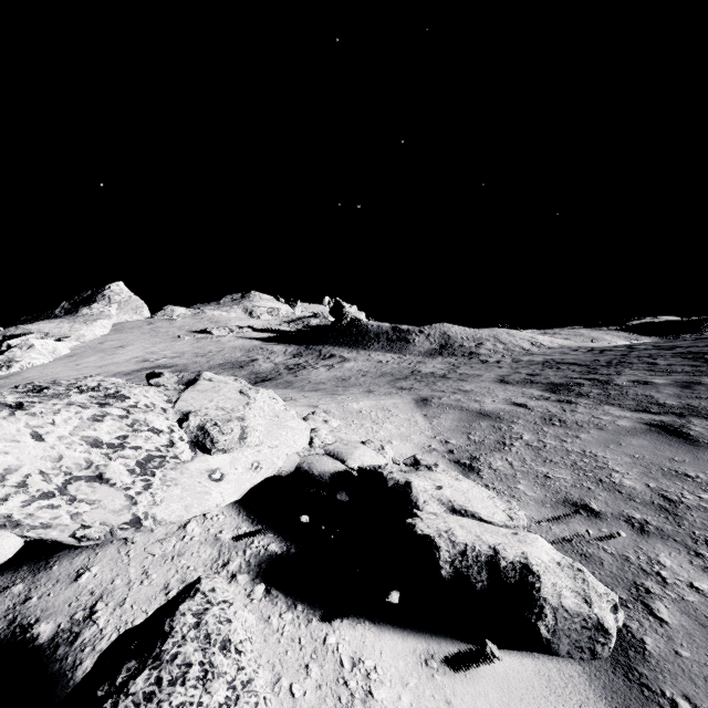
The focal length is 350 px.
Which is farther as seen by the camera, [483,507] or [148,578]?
[483,507]

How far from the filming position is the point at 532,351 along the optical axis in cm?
2450

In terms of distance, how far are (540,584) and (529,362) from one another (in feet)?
52.8

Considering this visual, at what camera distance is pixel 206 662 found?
51.6 inches

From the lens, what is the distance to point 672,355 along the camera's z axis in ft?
38.9

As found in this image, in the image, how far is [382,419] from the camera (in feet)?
19.8

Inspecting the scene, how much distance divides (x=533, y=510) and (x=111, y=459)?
3507 mm

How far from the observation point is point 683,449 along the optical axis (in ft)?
14.4

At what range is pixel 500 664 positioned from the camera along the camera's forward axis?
6.05 ft

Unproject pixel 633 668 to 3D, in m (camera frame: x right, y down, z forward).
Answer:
(1.48, 1.67, 1.88)

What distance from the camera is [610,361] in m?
13.0

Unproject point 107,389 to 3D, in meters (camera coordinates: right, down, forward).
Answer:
(-1.85, 0.27, 2.66)

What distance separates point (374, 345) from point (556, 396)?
847 inches

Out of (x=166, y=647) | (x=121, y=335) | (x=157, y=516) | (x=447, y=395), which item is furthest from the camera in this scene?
(x=121, y=335)

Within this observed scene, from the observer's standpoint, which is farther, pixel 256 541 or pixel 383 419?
pixel 383 419

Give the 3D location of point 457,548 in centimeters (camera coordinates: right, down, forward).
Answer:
(61, 115, 210)

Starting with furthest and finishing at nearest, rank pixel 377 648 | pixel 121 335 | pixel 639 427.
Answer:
pixel 121 335
pixel 639 427
pixel 377 648

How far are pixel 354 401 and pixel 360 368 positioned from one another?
11927mm

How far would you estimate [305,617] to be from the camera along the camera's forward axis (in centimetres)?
195

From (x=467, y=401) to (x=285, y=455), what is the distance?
18.0ft

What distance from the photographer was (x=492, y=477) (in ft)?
13.5

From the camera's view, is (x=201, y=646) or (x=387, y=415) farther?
(x=387, y=415)

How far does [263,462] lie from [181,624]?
145 centimetres
